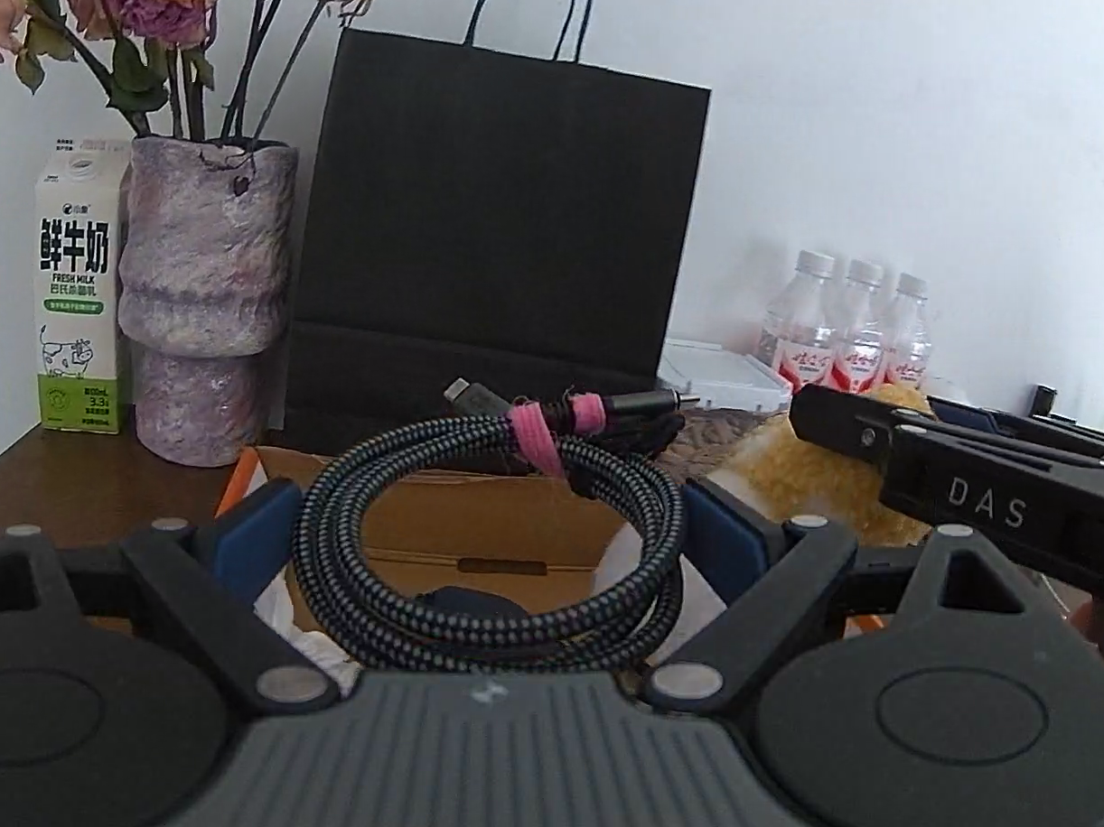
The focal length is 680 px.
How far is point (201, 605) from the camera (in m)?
0.07
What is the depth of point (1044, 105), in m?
0.54
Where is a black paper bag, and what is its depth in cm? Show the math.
Location: (498, 231)
Edge pixels: (305, 233), (673, 294)
Size in pixels = √((673 − 305)² + (294 − 233)²) = 373 px
Real size ≈ 25.0 cm
Depth = focal length × real size / size in pixels = 680 × 25.0 / 373 = 45.6 cm
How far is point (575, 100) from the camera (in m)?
0.43
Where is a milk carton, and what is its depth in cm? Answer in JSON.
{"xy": [77, 294], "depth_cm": 44.7}
